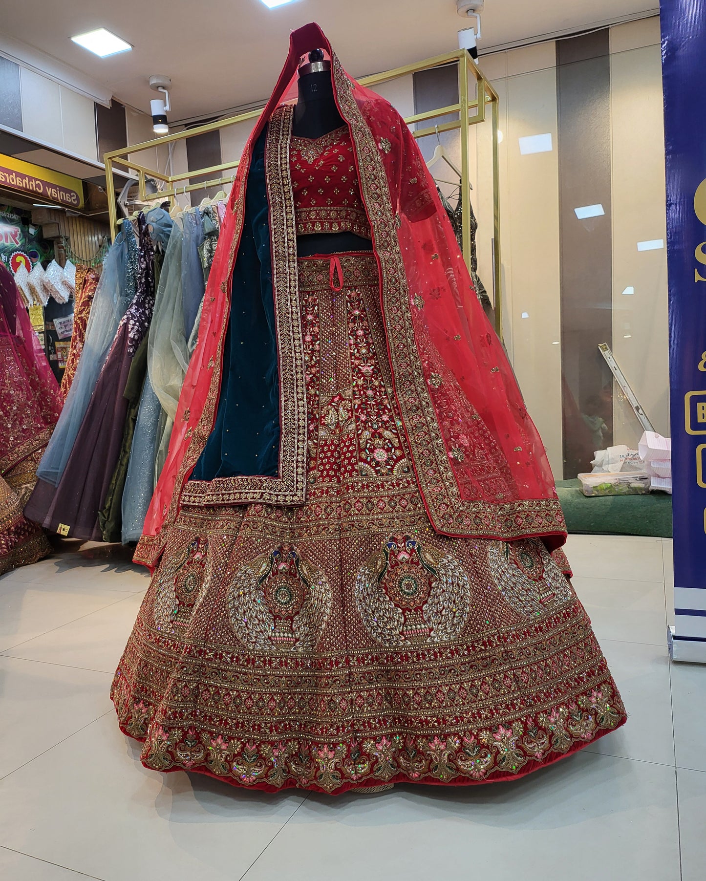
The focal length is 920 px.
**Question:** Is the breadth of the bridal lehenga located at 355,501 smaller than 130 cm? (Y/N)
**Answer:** Y

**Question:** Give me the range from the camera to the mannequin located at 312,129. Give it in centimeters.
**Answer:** 233

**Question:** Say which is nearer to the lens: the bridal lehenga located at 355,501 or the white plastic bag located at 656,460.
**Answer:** bridal lehenga

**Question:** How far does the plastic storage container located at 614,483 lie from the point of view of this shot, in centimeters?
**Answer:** 373

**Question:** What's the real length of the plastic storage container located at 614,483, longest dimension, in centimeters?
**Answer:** 27

